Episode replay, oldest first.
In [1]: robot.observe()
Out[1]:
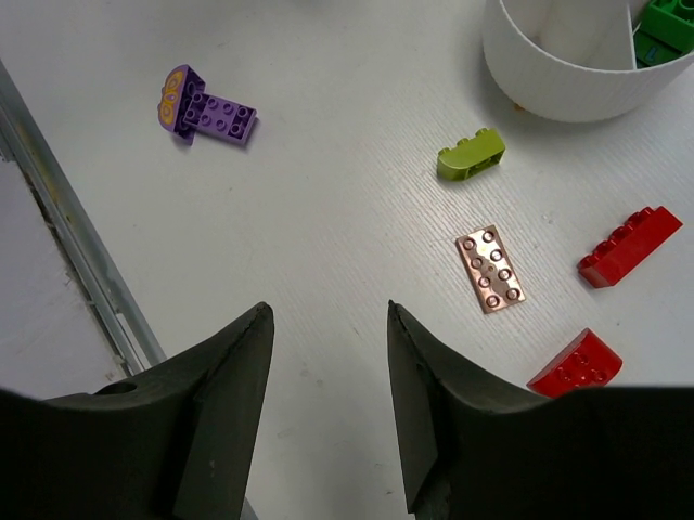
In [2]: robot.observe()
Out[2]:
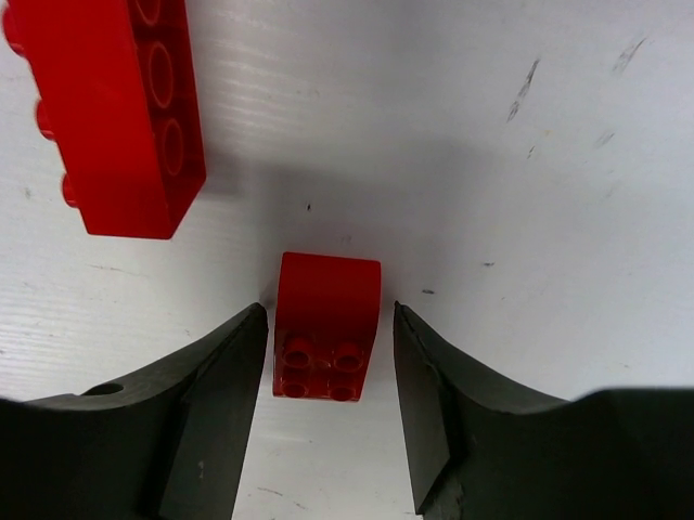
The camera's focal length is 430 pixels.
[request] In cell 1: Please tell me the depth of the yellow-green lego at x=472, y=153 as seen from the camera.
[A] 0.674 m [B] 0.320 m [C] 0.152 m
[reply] [B]
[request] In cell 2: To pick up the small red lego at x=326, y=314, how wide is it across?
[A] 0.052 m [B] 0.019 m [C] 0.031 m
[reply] [C]
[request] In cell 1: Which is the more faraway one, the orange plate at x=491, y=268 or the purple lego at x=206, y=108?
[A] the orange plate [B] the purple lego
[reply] [B]
